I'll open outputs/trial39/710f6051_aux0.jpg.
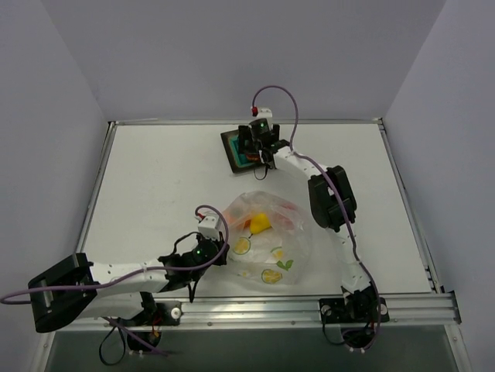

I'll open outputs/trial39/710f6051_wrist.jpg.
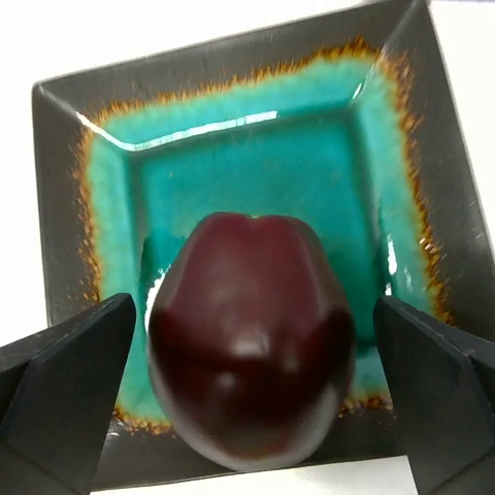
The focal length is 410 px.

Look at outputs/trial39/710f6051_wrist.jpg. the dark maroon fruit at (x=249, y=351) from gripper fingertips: 3 cm
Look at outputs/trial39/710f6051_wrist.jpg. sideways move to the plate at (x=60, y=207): 10 cm to the left
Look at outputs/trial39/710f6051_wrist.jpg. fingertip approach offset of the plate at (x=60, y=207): 6 cm
